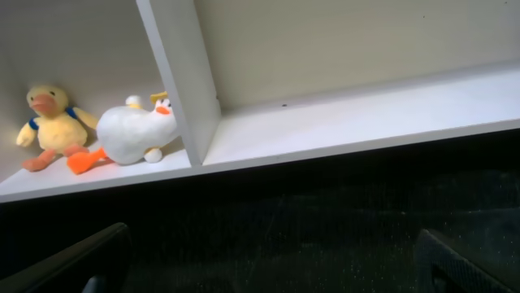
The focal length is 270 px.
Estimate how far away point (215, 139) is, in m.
0.38
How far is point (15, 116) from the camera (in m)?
0.42
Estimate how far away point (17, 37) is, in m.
0.41
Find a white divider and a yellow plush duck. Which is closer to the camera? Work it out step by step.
White divider: pixel (168, 15), depth ≈ 28.1 cm
Yellow plush duck: pixel (62, 133), depth ≈ 41.4 cm
Depths: 28.1 < 41.4
Closer to the camera: white divider
